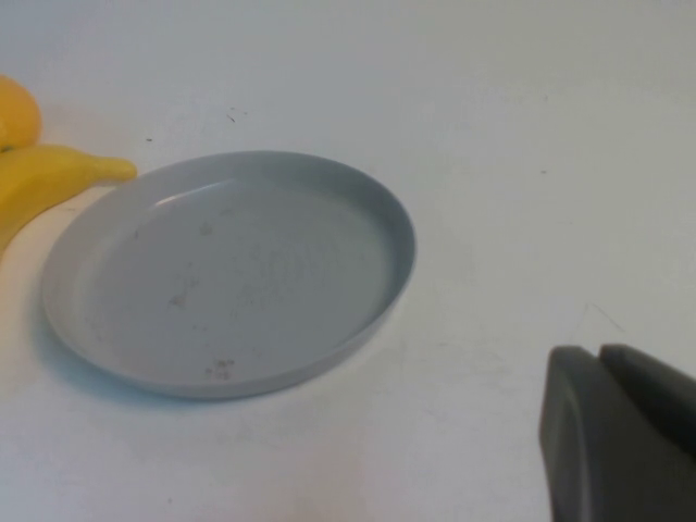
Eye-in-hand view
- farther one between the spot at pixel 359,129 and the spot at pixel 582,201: The spot at pixel 359,129.
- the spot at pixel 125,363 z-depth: 292 mm.
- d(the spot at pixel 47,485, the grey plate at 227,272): 130 mm.
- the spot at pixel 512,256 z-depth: 348 mm.
